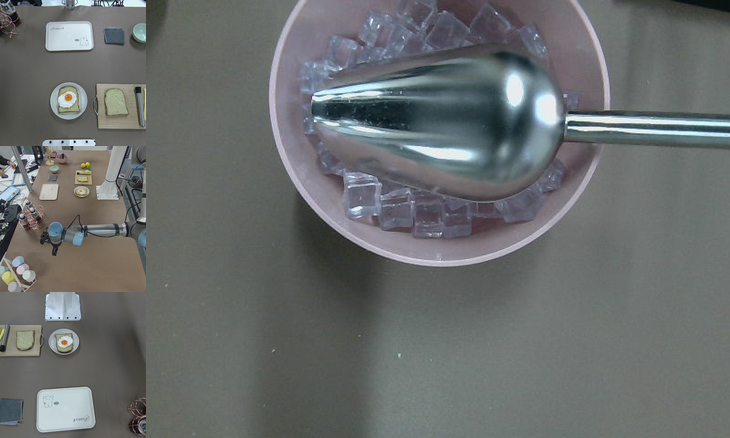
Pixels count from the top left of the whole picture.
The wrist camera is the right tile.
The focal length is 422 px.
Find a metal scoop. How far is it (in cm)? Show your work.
Position in the image: (438, 118)
Edge pixels: (508, 47), (531, 184)
Apparent span = √((531 - 508)² + (184 - 47)²) = 139 px
True span ≈ 7.8 cm
Depth = focal length · true span / apparent span = 422 · 7.8 / 139 = 23.7 cm
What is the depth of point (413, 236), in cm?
29.4
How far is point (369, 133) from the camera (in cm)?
24.7
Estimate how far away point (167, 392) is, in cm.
32.8
